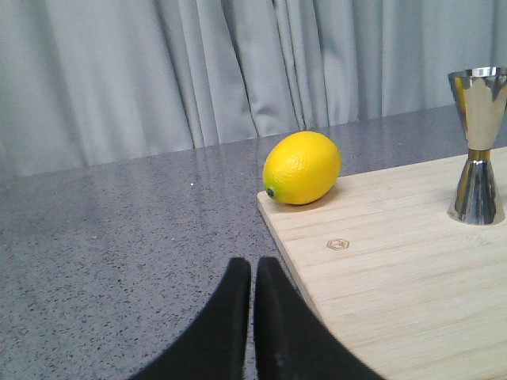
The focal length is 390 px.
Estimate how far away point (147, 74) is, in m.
0.670
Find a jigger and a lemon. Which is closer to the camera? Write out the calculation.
Jigger: pixel (478, 146), depth ≈ 29.6 cm
Lemon: pixel (302, 168), depth ≈ 34.8 cm
Depths: 29.6 < 34.8
Closer to the camera: jigger
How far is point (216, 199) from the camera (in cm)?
47.3
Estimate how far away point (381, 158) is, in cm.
54.5
